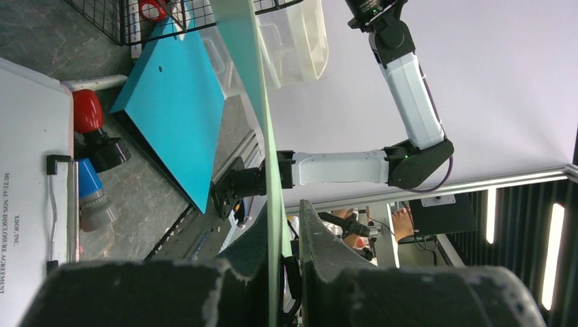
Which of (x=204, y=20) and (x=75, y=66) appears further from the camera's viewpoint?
(x=204, y=20)

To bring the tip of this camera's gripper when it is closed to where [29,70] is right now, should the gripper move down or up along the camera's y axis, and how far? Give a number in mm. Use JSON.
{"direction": "up", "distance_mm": 88}

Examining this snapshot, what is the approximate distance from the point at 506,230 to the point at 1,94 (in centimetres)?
345.7

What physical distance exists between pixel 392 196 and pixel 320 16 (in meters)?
0.592

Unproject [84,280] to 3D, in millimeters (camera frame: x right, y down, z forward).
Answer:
(-23, 13, 33)

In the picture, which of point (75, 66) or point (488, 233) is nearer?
point (75, 66)

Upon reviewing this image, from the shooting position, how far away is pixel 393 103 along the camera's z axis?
85.6 cm

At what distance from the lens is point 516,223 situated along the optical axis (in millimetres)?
2666

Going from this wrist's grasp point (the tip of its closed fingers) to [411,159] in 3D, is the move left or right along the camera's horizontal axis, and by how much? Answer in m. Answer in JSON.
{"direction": "right", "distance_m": 0.222}

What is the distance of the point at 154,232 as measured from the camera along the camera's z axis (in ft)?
1.250

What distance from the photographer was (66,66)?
0.290m

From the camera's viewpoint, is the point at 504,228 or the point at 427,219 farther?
the point at 504,228

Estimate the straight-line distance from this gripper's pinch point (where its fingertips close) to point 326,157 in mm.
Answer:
459

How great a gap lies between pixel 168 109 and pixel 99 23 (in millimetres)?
124

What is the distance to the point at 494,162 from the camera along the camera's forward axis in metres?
0.861

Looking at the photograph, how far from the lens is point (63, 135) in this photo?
9.34 inches

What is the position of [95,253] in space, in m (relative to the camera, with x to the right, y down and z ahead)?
(-0.196, 0.088, 0.287)

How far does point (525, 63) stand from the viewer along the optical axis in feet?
2.482

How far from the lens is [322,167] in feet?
1.960

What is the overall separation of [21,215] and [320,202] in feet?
2.850

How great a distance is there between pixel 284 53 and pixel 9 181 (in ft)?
1.669

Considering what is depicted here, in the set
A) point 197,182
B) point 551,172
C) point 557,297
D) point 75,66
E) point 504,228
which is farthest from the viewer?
point 504,228

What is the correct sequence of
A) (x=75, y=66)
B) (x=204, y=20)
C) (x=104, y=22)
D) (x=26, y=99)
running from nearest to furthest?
1. (x=26, y=99)
2. (x=75, y=66)
3. (x=104, y=22)
4. (x=204, y=20)

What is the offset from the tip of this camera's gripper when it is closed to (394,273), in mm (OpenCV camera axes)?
(13, -6, -116)

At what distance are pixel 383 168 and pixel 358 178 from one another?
0.175 ft

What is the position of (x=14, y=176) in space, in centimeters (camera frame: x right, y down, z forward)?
(-19.1, 0.8, 19.9)

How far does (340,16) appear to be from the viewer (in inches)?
31.24
